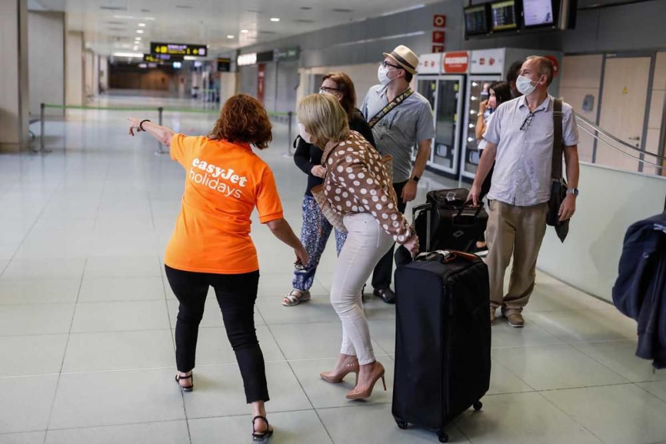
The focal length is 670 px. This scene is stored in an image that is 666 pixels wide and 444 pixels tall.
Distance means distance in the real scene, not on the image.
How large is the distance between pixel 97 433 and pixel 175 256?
797 mm

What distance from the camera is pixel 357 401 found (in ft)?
10.3

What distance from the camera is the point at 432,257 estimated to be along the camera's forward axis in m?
2.82

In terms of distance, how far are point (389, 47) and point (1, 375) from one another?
15.0 meters

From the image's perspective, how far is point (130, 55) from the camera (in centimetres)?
6259

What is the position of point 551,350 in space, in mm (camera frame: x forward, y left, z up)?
(3912, -1272, -750)

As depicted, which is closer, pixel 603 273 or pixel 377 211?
pixel 377 211

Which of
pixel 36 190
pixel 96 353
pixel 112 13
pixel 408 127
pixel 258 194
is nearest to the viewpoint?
pixel 258 194

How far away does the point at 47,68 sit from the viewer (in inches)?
902

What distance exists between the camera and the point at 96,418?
287 cm

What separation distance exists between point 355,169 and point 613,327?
2508 mm

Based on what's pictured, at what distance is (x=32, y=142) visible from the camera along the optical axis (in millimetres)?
14312

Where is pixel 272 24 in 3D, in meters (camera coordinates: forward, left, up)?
(21.97, 1.97, 6.48)

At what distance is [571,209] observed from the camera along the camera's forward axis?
407 centimetres

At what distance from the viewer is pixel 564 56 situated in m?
10.3

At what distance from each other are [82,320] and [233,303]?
1.77m

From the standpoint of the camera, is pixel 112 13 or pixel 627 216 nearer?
pixel 627 216

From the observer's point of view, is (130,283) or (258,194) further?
(130,283)

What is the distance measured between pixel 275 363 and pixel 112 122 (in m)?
20.2

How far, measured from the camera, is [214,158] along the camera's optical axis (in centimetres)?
263

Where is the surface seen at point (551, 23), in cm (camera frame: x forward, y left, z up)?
(943, -308, 279)

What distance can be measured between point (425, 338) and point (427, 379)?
0.58ft

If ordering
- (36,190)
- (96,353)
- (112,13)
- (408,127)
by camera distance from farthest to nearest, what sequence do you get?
(112,13), (36,190), (408,127), (96,353)
